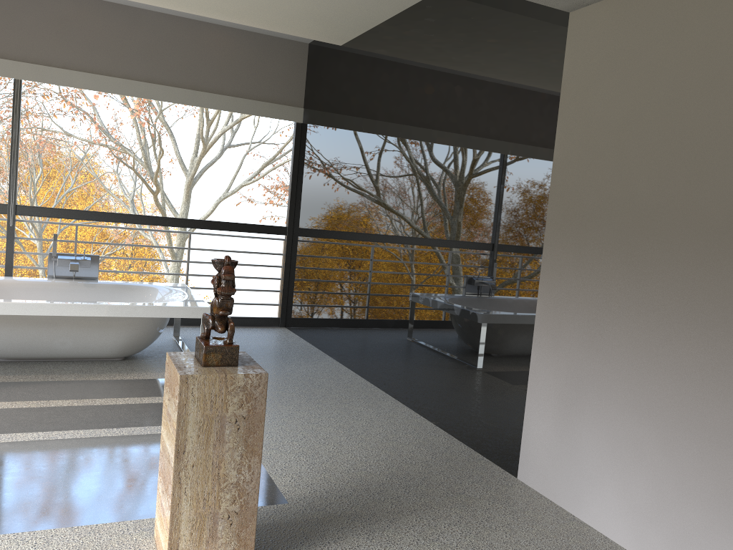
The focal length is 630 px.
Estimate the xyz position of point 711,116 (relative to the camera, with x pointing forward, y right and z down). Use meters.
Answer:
(2.33, 1.27, -0.56)

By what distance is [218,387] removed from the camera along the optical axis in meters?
2.06

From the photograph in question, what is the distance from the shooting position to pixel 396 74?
15.4ft

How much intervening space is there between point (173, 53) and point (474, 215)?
3859 millimetres

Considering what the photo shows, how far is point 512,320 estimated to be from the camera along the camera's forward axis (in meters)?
3.33

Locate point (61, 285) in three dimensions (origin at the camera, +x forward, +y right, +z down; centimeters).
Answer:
(522, -251, 14)

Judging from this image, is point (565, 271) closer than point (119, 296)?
Yes

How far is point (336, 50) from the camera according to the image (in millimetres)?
5876

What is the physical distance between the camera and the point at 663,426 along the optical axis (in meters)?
2.45

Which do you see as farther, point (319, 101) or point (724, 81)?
point (319, 101)

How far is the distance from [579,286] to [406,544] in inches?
53.3

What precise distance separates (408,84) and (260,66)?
2.46m

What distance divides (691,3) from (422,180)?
2.08m

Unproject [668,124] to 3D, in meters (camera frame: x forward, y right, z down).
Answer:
(2.50, 1.19, -0.57)

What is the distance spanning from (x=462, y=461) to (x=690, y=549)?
126 centimetres

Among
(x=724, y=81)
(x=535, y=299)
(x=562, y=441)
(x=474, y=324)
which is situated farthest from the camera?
(x=474, y=324)

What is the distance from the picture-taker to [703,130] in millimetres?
2362

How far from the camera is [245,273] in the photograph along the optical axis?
27.4 ft

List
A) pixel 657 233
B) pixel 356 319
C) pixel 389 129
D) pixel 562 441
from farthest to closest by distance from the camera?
1. pixel 356 319
2. pixel 389 129
3. pixel 562 441
4. pixel 657 233

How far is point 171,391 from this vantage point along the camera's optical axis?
2138 mm

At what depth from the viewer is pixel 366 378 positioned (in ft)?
16.2

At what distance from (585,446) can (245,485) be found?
1.54m

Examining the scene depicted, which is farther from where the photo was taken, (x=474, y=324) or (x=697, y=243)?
(x=474, y=324)
